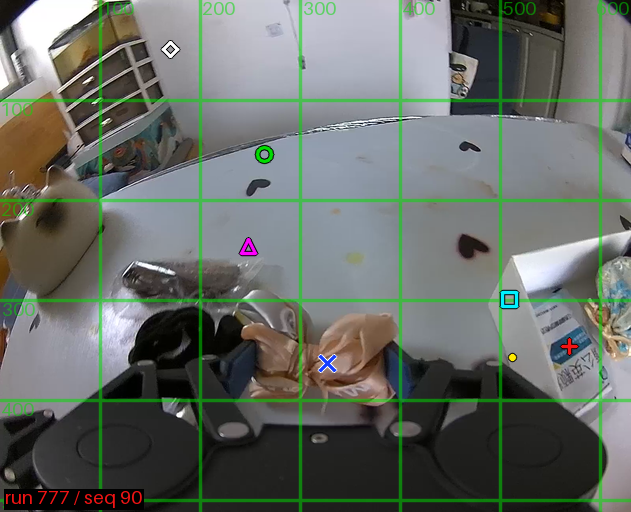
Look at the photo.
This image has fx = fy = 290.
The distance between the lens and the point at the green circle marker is 35.6 cm.
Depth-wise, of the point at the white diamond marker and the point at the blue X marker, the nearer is the point at the blue X marker.
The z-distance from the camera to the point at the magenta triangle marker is 25.3 cm.
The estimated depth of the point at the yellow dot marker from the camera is 14.8 cm.
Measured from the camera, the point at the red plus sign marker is 13.4 cm away.
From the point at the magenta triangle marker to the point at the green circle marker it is 16.7 cm.
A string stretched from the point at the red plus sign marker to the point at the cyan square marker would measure 5.9 cm.
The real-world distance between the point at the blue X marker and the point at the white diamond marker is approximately 123.4 cm.
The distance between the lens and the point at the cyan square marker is 14.6 cm.
